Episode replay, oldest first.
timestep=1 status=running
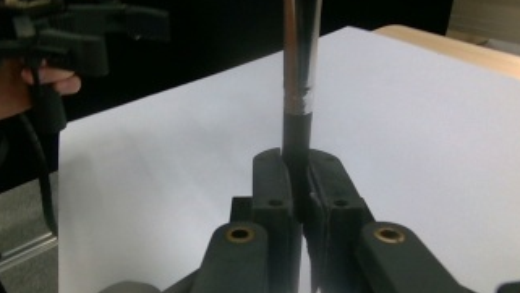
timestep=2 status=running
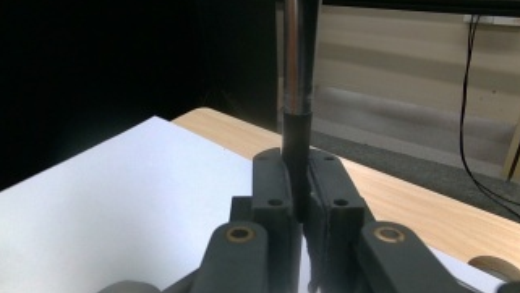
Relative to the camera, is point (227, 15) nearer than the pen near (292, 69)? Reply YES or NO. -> NO
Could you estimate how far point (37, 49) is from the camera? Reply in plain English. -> Looking through the camera, point (37, 49) is about 84.2 cm away.
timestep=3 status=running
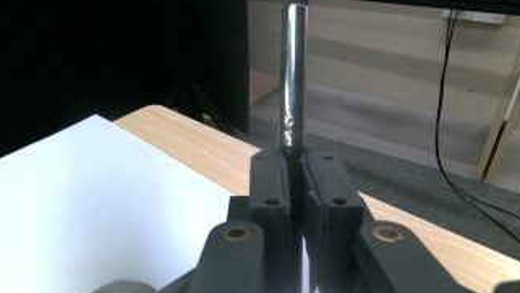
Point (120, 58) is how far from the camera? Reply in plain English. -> The range from the camera to point (120, 58) is 109.4 cm.
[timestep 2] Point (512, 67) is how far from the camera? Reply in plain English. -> The camera is separated from point (512, 67) by 115.3 cm.
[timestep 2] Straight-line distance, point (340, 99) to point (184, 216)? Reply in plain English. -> The direct distance between point (340, 99) and point (184, 216) works out to 160.6 cm.
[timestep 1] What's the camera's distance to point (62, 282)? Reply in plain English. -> Point (62, 282) lies at roughly 26.9 cm from the camera.
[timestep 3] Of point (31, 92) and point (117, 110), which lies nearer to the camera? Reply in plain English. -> For point (31, 92) versus point (117, 110), closer to the camera is point (31, 92).
